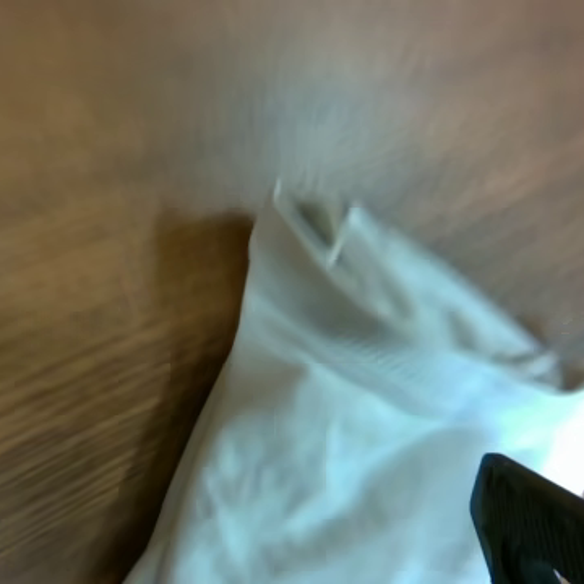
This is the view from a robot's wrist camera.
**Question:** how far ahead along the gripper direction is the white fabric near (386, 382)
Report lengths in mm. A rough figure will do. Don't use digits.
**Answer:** Seventy-seven millimetres

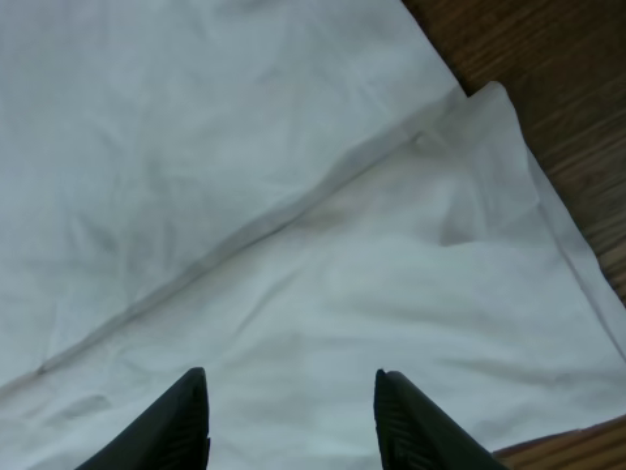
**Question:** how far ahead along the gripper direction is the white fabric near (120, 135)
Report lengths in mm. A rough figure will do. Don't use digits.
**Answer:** Ninety-nine millimetres

